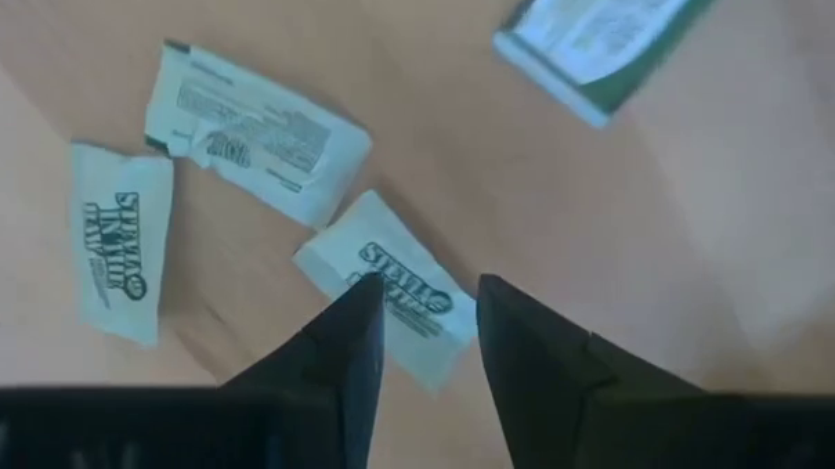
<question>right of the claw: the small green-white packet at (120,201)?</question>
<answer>no</answer>
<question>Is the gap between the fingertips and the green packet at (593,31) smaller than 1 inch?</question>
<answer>no</answer>
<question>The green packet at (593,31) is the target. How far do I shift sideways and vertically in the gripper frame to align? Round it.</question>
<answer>4 centimetres right; 6 centimetres up.</answer>
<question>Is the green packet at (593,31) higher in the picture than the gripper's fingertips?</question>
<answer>Yes.</answer>
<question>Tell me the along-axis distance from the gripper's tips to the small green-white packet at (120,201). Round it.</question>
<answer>4 centimetres forward.</answer>
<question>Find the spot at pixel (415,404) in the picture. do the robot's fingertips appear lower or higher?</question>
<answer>Higher.</answer>
